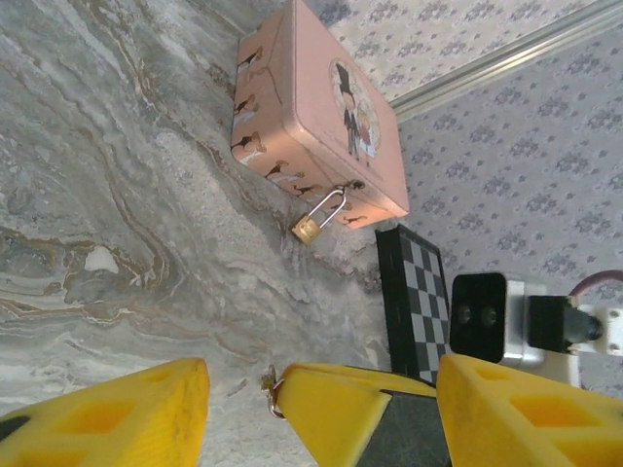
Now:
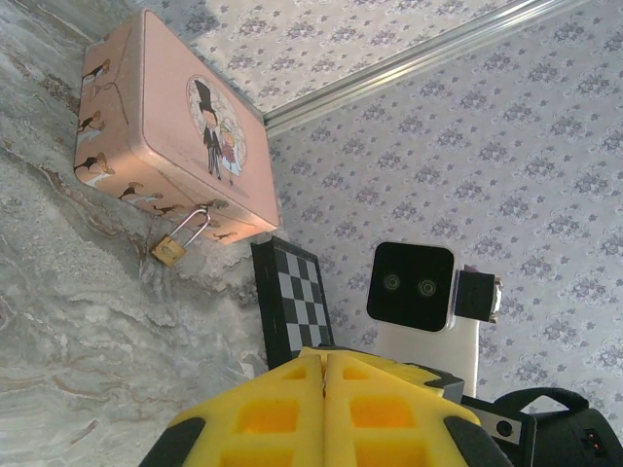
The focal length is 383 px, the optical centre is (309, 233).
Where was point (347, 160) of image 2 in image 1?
[473, 148]
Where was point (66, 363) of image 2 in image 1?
[224, 323]
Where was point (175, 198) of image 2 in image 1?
[315, 178]
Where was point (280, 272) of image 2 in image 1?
[406, 261]
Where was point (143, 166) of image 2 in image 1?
[292, 144]
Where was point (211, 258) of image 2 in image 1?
[340, 241]
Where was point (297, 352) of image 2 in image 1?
[421, 344]
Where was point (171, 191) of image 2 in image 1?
[313, 170]
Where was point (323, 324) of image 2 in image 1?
[445, 319]
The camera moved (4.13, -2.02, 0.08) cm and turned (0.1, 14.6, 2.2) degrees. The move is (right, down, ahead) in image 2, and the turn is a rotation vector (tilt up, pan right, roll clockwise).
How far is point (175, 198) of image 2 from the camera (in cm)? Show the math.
In image 1: (315, 178)
Lens distortion: small
With the camera's turn undone = (315, 178) rotated by (-0.1, -14.6, -2.2) degrees = (213, 179)
Disparity in x = 213 − 175 = 38 px
Pixels from centre = 213 − 309 = -96 px
Depth = (focal length × move right − pixels from centre × move ahead) ÷ disparity = (383 × 4.13 − (-96) × 0.08) ÷ 38 = (1581.79 − (-7.68)) ÷ 38 = 1589.47 ÷ 38 = 41.8 cm
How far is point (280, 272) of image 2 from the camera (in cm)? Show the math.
In image 1: (406, 261)
Lens distortion: small
With the camera's turn undone = (406, 261) rotated by (-0.1, -14.6, -2.2) degrees = (307, 259)
Disparity in x = 307 − 280 = 27 px
Pixels from centre = 307 − 309 = -2 px
Depth = (focal length × move right − pixels from centre × move ahead) ÷ disparity = (383 × 4.13 − (-2) × 0.08) ÷ 27 = (1581.79 − (-0.16)) ÷ 27 = 1581.95 ÷ 27 = 58.6 cm
